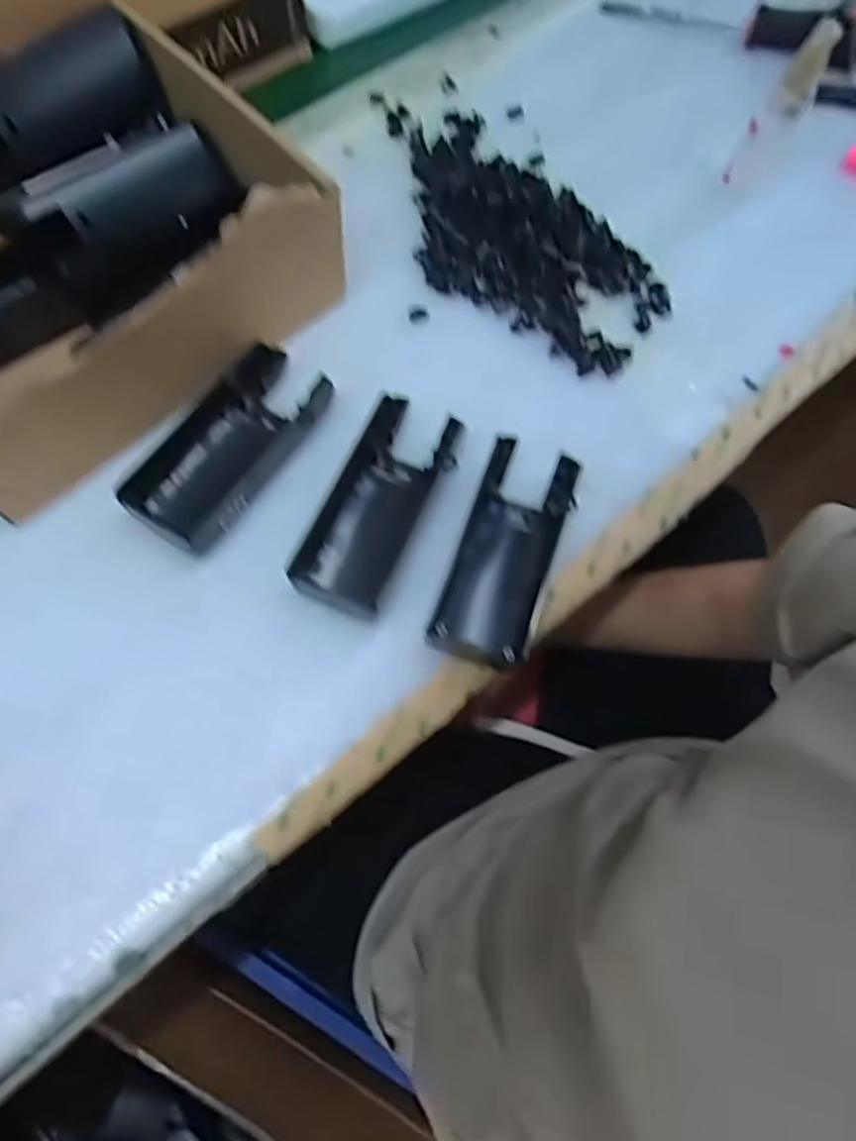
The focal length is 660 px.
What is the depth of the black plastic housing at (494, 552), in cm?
31.2
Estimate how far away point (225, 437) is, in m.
0.31
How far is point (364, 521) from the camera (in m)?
0.30
